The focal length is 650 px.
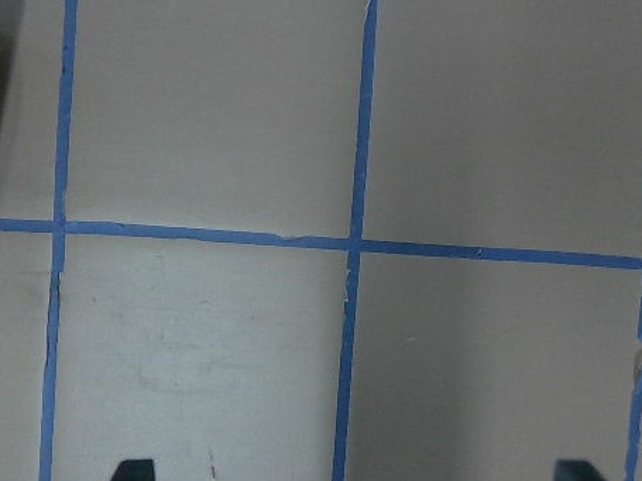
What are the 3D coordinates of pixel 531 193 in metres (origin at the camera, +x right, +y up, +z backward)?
(0.171, 0.038, -0.537)

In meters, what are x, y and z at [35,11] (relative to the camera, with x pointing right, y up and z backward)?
(-0.231, 0.185, -0.521)

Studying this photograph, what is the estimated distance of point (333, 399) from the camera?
53.9cm

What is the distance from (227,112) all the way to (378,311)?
20.4 cm

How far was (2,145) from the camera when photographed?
20.62 inches

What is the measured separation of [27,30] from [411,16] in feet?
1.021

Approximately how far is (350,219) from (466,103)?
0.133 metres

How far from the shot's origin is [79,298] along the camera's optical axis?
0.530 metres

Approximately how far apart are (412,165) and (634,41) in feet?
0.672

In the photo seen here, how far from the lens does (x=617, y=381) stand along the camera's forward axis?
54.5 cm

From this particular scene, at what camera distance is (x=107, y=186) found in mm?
528

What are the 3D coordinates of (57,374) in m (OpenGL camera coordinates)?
(-0.217, -0.111, -0.532)

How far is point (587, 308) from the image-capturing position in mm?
542

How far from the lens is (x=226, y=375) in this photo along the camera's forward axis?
536mm

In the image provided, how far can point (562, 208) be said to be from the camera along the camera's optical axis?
0.538m

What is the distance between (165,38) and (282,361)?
28.0cm

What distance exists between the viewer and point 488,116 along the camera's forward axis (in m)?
0.534

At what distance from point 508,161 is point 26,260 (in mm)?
402
